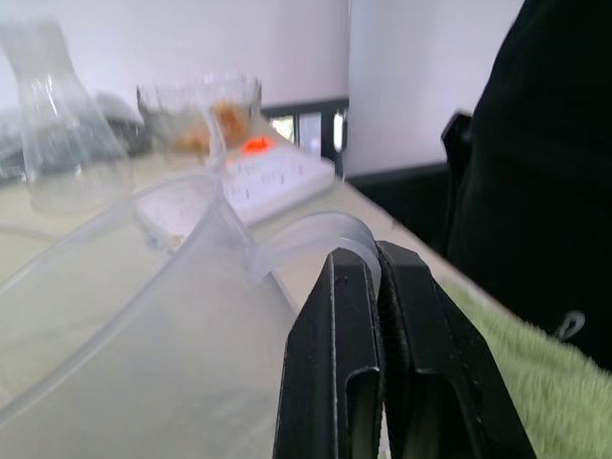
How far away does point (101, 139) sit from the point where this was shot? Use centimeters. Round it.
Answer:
Around 41 centimeters.
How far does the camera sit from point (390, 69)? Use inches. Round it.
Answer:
It's roughly 33 inches from the lens.
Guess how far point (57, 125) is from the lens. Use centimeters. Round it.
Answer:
That's 37 centimeters.
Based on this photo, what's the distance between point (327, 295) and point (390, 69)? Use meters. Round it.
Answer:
My estimate is 0.86 meters.
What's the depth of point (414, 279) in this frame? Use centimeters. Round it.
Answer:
Maybe 7 centimeters.
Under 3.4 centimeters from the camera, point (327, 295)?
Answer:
no
